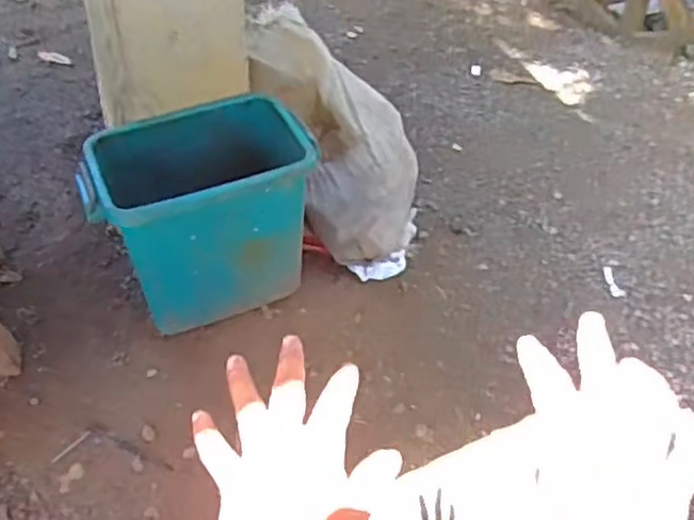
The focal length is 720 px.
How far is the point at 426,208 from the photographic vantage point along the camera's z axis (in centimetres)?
205.5

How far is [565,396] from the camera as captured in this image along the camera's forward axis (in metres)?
0.399

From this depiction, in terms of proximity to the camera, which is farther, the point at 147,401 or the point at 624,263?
the point at 624,263

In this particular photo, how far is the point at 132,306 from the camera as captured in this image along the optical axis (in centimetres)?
167.9

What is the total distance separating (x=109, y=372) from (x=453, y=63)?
5.740 feet

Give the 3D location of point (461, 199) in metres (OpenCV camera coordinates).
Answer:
(0.332, -0.176, 2.107)

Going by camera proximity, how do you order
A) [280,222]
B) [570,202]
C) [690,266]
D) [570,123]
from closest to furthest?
[280,222] < [690,266] < [570,202] < [570,123]

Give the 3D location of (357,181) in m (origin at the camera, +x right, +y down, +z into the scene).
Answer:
(0.024, -0.184, 1.680)

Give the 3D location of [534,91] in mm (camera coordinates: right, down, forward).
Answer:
(666, -601, 2577)

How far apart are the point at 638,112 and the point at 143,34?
5.807ft

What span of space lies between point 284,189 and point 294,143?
149mm

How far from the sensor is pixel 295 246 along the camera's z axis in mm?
1601

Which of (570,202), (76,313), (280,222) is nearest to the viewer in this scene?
(280,222)

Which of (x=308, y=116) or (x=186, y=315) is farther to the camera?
(x=308, y=116)

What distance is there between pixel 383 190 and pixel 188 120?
489 millimetres

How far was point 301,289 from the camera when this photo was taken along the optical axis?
1.726 metres

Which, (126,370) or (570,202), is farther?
(570,202)

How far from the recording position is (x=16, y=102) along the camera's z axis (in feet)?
7.919

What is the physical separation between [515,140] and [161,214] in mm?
1338

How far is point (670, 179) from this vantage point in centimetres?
220.8

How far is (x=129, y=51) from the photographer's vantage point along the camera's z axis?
140.7cm

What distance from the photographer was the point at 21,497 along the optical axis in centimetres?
133.5

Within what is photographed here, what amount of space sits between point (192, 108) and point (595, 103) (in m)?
1.557
